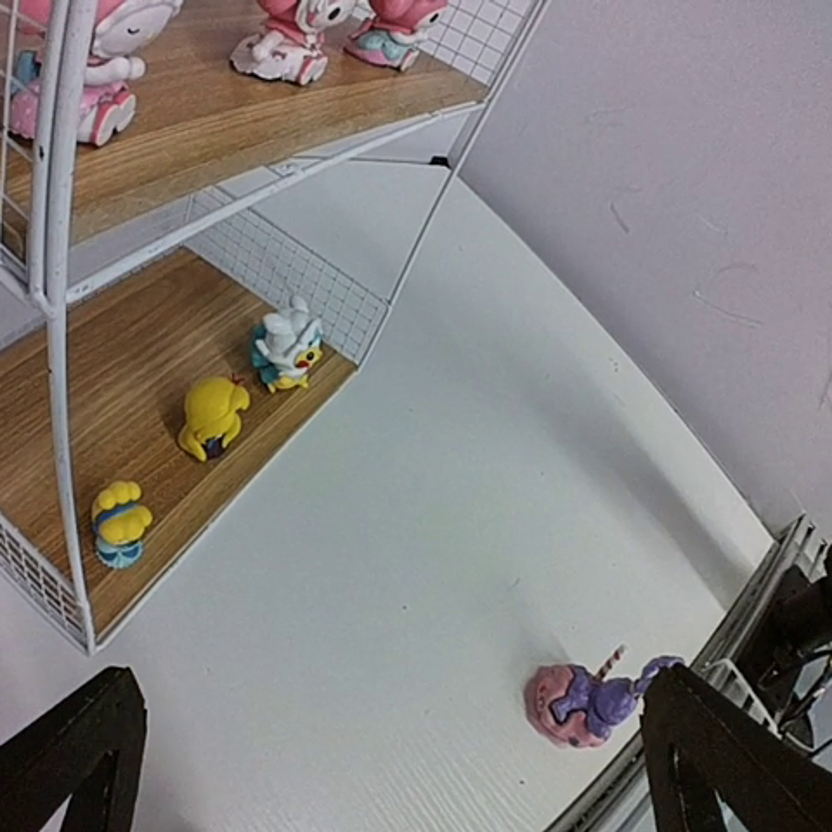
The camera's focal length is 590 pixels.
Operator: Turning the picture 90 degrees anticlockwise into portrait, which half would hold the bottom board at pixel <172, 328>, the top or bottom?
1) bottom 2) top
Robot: 1
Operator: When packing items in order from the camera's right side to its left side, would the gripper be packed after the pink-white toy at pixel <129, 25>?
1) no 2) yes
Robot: 1
